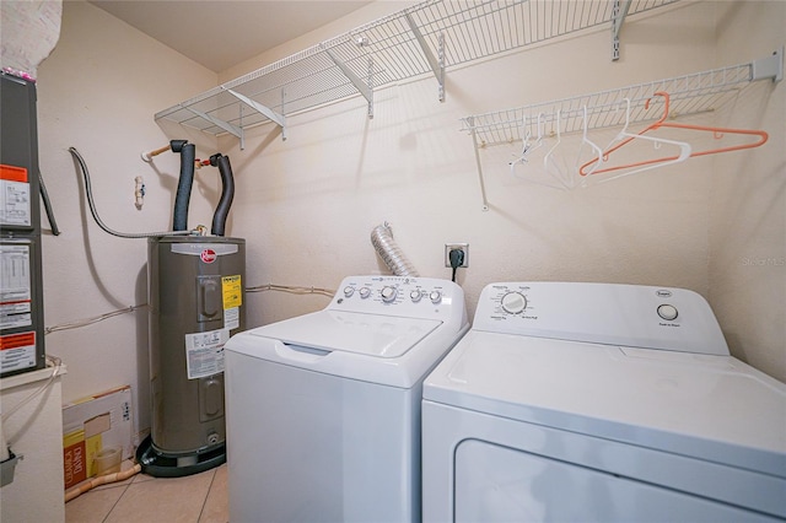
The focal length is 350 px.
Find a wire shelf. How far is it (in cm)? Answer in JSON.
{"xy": [619, 106], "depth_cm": 91.6}
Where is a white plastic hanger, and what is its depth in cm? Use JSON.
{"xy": [639, 136], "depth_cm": 69.2}
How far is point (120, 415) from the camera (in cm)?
134.1
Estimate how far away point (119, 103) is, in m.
1.37
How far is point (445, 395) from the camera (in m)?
0.61
